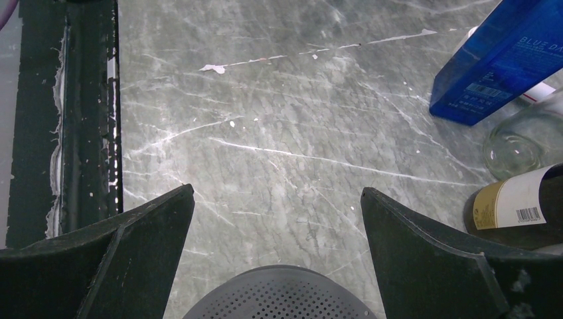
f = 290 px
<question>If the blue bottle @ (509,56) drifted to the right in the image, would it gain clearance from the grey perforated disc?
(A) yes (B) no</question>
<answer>(A) yes</answer>
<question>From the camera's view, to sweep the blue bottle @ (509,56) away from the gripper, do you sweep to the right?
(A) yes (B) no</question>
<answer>(A) yes</answer>
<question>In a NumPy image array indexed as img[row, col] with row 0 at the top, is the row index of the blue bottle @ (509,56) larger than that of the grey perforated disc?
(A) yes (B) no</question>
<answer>(B) no</answer>
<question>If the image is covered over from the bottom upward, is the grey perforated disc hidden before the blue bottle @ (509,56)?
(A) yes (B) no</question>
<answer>(A) yes</answer>
